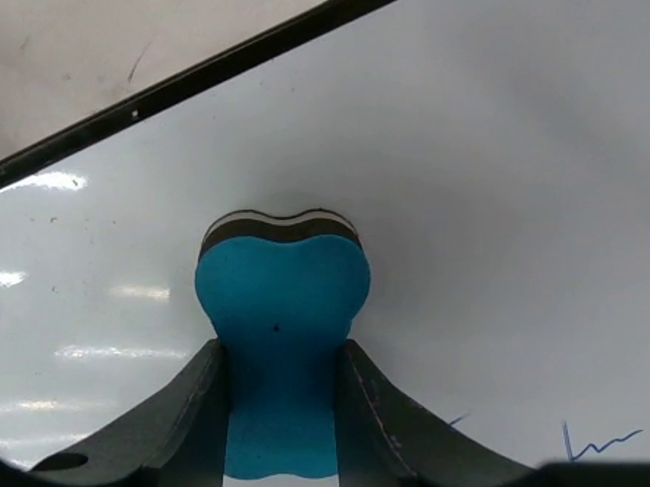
How far away does pixel <459, 112> sit from the point where this was shot?
A) 7 centimetres
B) 3 centimetres
C) 13 centimetres
Answer:
C
I'm checking: pixel <22, 34> further than 20 centimetres from the camera?
A) No
B) Yes
Answer:
B
closest to cam between pixel <56, 420> and pixel <53, 242>?
A) pixel <56, 420>
B) pixel <53, 242>
Answer:
B
how far pixel <53, 242> from pixel <56, 420>
A) 8 centimetres
B) 6 centimetres
Answer:
B
What is the distance between the camera and pixel <50, 361>?
A) 5 centimetres
B) 9 centimetres
C) 3 centimetres
D) 14 centimetres
Answer:
D
Which one is more distant from the lens: pixel <640, 364> or pixel <231, 352>?
A) pixel <231, 352>
B) pixel <640, 364>
Answer:
B
distance pixel <22, 34> and pixel <459, 112>
A) 29 centimetres
B) 15 centimetres
C) 4 centimetres
D) 8 centimetres
Answer:
A
